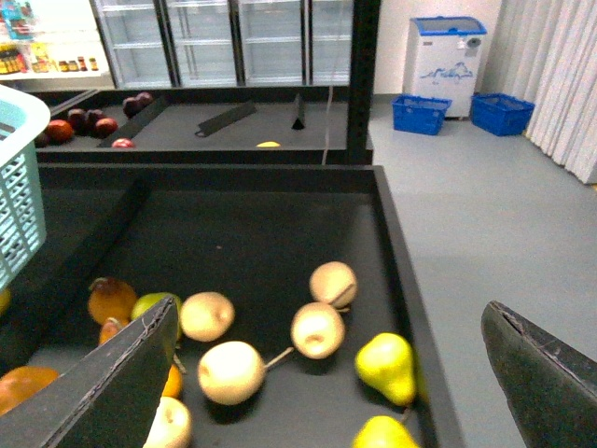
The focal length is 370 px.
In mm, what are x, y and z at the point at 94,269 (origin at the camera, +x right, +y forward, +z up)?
(-408, 737, -81)

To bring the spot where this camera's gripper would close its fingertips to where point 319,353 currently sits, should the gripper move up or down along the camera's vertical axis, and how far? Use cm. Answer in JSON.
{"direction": "down", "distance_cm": 15.4}

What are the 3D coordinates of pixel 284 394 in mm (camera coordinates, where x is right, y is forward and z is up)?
(-18, 489, -219)

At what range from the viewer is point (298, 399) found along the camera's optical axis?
484 millimetres

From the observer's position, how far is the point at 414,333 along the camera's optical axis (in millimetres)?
504

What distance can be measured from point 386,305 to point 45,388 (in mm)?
595

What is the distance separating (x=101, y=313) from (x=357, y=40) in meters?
0.74

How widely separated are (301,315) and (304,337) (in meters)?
0.04

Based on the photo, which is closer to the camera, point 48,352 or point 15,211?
point 15,211

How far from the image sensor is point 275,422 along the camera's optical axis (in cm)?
46.5

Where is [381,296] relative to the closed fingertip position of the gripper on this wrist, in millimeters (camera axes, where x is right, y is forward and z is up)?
(133, 538, -94)

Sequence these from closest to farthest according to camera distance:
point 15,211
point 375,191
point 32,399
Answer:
point 32,399 < point 15,211 < point 375,191

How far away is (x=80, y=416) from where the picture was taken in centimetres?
6.2

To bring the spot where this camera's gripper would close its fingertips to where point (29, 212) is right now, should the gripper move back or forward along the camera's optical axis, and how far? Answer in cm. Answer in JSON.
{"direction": "forward", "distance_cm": 34.6}

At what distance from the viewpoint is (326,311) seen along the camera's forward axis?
1.818ft

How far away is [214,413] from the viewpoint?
476 mm

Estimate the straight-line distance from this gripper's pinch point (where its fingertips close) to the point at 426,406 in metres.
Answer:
0.40

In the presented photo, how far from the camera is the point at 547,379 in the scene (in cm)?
7.7

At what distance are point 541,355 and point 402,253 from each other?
24.24 inches

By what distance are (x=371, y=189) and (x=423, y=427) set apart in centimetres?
60.8

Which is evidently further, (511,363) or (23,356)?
(23,356)

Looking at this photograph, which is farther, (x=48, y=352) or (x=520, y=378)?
(x=48, y=352)

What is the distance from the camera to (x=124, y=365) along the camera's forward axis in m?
0.07

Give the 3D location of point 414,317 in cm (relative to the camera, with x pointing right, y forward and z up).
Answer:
(16.5, 52.9, -12.8)

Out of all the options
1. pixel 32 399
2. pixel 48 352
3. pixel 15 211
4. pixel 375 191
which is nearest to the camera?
pixel 32 399

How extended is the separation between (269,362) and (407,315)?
0.702 ft

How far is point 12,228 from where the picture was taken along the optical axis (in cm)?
42.4
